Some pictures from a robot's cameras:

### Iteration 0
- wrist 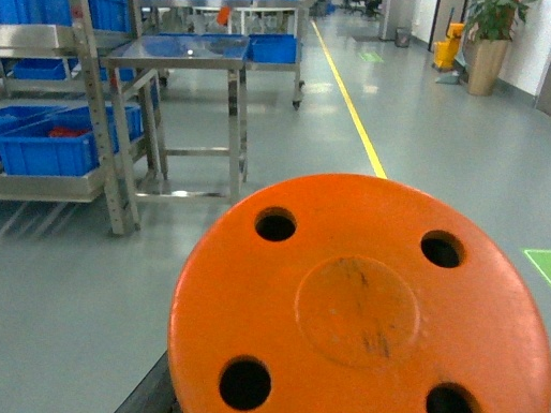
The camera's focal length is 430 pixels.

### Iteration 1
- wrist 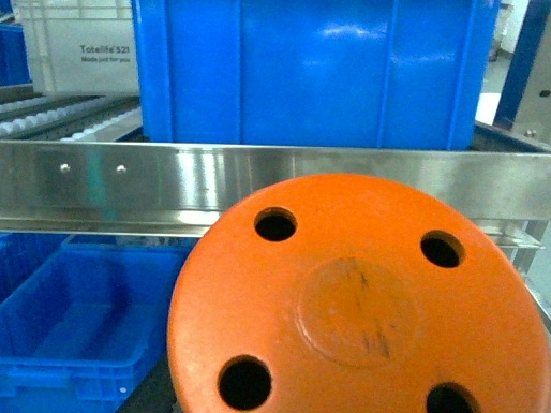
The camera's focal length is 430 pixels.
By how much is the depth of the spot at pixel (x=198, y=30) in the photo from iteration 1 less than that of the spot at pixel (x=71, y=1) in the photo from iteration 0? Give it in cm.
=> 108.2
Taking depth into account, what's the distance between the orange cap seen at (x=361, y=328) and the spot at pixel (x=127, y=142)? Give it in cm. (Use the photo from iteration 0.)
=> 187.3
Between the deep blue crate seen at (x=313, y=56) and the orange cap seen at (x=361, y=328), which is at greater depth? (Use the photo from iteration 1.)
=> deep blue crate
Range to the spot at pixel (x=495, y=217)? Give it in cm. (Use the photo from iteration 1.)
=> 44.3
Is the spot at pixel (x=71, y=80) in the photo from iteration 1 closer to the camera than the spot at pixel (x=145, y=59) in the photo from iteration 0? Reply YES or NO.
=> YES
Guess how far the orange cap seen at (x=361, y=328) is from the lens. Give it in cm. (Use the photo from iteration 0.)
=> 7.7
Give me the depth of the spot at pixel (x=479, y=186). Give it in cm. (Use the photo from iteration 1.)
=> 42.9
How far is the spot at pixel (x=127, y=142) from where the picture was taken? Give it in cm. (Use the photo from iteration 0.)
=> 181.1
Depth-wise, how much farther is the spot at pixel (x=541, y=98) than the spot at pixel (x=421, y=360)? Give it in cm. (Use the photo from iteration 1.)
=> 45.7
